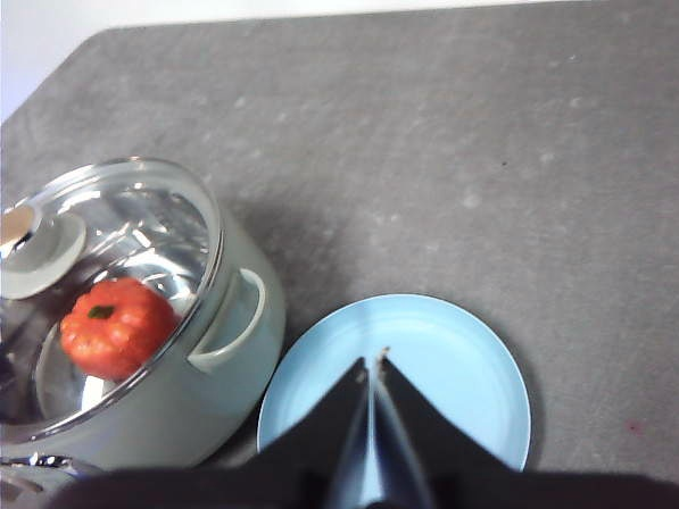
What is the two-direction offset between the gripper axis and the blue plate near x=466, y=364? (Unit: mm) 74 mm to the right; 139 mm down
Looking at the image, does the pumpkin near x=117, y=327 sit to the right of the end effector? no
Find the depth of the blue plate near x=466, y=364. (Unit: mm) about 398 mm
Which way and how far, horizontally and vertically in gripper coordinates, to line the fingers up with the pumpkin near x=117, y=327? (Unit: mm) 184 mm to the left; 101 mm down
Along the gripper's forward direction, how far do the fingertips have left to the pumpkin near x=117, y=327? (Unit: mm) about 218 mm
